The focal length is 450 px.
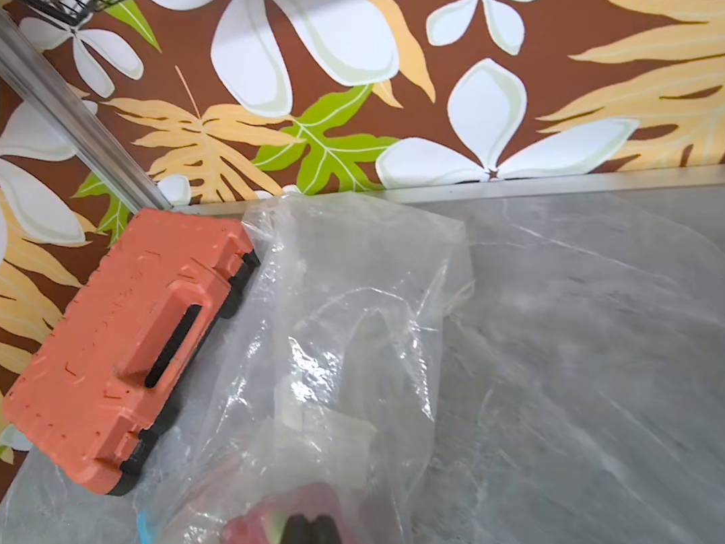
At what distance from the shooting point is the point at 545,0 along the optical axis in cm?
33.8

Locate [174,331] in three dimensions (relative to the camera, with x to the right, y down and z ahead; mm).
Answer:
(-194, 57, 439)

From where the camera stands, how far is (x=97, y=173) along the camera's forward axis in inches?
23.01

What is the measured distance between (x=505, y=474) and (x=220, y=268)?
0.298 meters

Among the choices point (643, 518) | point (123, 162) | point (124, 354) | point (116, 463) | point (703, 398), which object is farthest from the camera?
point (123, 162)

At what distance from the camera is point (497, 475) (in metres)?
0.307

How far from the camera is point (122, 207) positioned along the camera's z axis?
62.4 cm

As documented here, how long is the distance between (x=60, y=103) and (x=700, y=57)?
622 millimetres

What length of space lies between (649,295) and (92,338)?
1.595 feet

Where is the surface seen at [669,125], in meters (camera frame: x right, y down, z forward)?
(0.237, -0.107, 0.392)

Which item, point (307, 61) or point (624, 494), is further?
point (307, 61)

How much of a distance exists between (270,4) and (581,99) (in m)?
0.265

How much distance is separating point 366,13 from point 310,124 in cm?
13.2

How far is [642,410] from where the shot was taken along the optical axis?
0.303m

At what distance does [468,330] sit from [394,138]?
0.200m

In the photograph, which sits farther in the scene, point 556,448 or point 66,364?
point 66,364

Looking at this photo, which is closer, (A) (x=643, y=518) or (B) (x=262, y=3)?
(A) (x=643, y=518)

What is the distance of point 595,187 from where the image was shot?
1.362 ft

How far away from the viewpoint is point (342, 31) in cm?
38.7

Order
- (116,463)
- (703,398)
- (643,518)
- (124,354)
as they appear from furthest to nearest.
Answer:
(124,354)
(116,463)
(703,398)
(643,518)

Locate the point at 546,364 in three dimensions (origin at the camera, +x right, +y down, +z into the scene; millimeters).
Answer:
(127, 61, 336)

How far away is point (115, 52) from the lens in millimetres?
459

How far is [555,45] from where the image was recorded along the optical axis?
1.186ft
